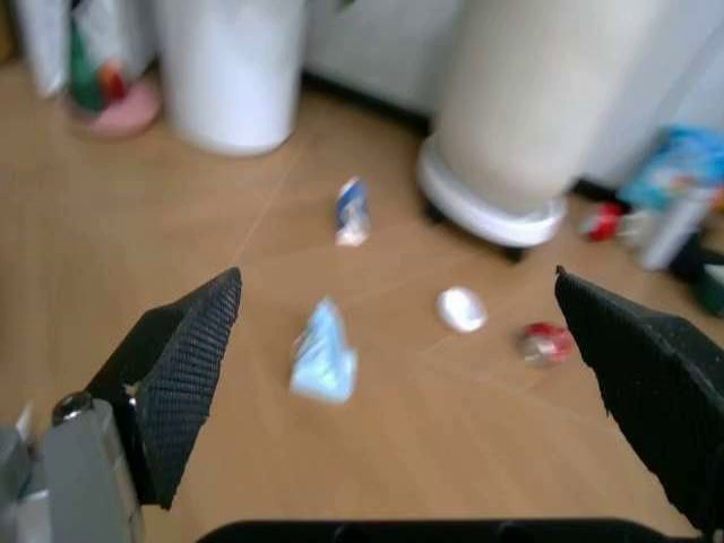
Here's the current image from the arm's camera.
Compute the depth of the point at (x=483, y=483) in camera coordinates.
56.8 cm
Tell me the distance from the camera to the wad @ (x=325, y=354).
60.0 cm
Where along the depth axis is the point at (x=464, y=394), counting from the camera?
66.7 cm
Say how far the point at (x=500, y=514) is from the wad @ (x=325, y=354).
32.8 cm
